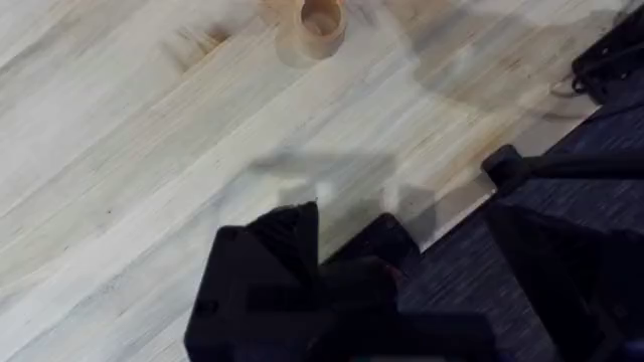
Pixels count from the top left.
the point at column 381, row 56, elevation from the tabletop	0.0 cm
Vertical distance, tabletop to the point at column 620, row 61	1.9 cm
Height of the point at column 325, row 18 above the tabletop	3.6 cm
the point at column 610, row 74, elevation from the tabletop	1.7 cm
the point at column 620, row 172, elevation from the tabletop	16.6 cm
